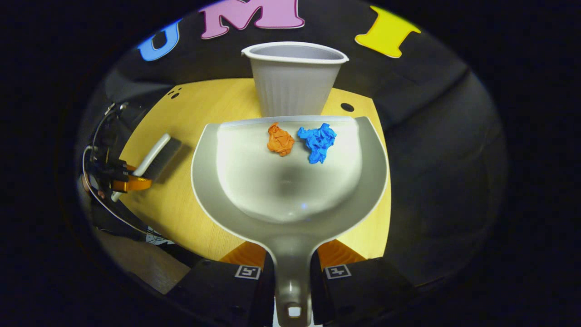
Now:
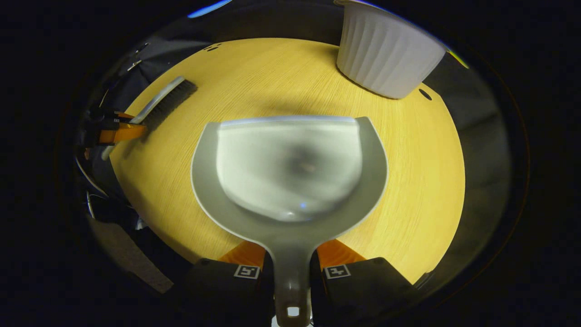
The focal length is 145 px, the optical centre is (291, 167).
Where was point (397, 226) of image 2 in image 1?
hidden
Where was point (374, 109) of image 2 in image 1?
hidden
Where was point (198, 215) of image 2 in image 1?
[199, 228]
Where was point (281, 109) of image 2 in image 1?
hidden
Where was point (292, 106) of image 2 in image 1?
hidden
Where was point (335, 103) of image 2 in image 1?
hidden
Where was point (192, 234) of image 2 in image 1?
[197, 239]
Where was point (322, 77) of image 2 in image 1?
hidden
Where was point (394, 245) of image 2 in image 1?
hidden
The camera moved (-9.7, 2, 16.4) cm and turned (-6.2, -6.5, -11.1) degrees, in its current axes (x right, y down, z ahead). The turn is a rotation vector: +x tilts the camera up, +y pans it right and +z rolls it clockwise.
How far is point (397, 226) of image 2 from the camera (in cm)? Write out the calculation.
Same point in image 1: hidden, so can't triangulate
Depth by eye ≈ 14.7 cm
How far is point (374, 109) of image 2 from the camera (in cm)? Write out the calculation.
Same point in image 1: hidden, so can't triangulate
Depth by eye ≈ 20.6 cm
